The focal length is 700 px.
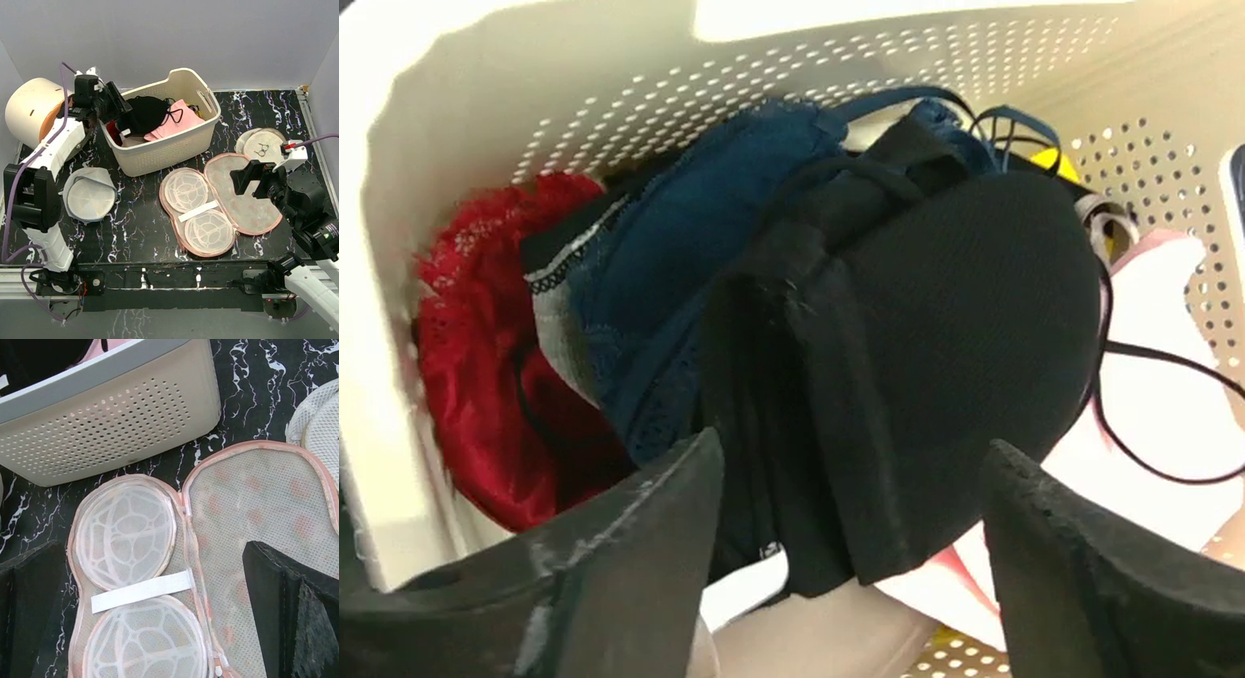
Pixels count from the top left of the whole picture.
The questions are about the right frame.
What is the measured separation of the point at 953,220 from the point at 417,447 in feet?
0.45

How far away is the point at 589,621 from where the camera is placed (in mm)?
81

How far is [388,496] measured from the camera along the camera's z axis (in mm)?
108

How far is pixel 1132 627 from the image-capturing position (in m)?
0.06

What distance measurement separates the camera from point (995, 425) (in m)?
0.21

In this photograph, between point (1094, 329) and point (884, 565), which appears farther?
point (1094, 329)

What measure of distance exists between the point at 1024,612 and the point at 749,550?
10.0 centimetres

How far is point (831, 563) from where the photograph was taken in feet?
0.65

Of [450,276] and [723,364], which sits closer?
[723,364]

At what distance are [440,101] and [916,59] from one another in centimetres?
16.7

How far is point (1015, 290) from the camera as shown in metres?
0.21

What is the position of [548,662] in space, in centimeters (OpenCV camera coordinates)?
(-2.4, 3.3, 7.1)

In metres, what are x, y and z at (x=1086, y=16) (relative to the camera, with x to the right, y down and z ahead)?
(0.112, -0.123, 0.257)

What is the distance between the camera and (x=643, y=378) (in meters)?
0.21

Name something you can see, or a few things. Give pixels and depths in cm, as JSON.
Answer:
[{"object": "bra", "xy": [940, 341], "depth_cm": 19.0}]

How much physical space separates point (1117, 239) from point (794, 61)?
21.8 cm

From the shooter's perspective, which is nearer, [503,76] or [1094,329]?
[503,76]

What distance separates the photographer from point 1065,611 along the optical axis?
82 millimetres
